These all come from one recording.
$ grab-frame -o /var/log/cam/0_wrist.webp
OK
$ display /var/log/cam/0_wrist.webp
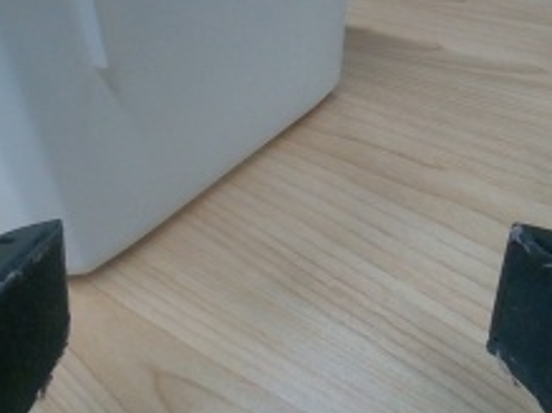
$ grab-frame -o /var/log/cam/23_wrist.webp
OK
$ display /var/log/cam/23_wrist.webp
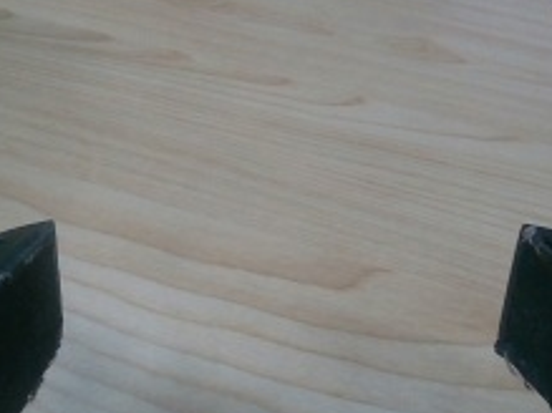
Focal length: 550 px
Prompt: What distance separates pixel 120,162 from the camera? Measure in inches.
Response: around 7.3 inches

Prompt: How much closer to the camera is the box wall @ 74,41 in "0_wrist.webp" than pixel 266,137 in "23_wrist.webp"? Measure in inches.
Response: 3.2 inches

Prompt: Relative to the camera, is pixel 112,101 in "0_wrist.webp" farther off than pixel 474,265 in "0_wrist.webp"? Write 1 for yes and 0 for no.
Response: 0

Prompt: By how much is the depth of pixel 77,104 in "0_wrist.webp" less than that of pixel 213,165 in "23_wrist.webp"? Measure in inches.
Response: 2.2 inches

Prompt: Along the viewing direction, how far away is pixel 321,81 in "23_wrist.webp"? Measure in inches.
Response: around 9.8 inches

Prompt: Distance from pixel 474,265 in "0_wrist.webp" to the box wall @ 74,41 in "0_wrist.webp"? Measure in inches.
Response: around 5.1 inches

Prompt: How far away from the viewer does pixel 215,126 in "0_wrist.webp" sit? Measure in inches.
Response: around 7.4 inches

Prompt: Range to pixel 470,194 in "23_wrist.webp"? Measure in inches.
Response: around 8.1 inches

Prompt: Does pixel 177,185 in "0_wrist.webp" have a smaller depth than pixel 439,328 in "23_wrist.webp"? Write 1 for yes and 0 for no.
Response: 0

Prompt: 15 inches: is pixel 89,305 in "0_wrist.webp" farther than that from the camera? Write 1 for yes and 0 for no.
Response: 0

